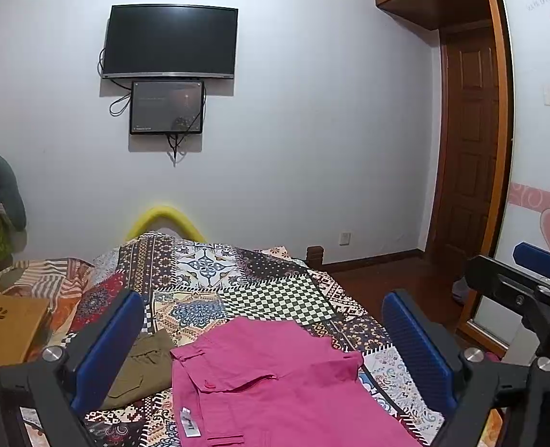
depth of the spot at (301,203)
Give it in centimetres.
Depth: 190 centimeters.
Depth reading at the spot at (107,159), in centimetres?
It's 140 centimeters away.
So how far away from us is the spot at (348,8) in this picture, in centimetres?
Depth: 161 centimeters.
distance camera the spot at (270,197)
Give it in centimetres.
Its depth is about 181 centimeters.
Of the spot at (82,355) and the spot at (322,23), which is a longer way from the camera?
Farther: the spot at (322,23)
